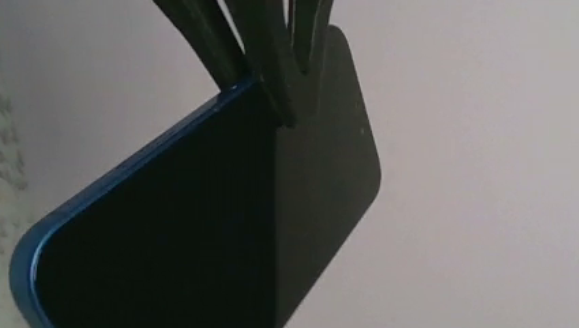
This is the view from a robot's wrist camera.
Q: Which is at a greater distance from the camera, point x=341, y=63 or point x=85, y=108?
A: Point x=85, y=108.
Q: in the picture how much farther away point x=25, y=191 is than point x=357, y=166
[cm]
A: ~36 cm.
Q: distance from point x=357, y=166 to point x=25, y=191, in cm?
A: ~46 cm.
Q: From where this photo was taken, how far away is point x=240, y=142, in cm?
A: ~17 cm.
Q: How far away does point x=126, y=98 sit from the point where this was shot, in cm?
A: ~57 cm.
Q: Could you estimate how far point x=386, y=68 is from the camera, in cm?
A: ~53 cm.
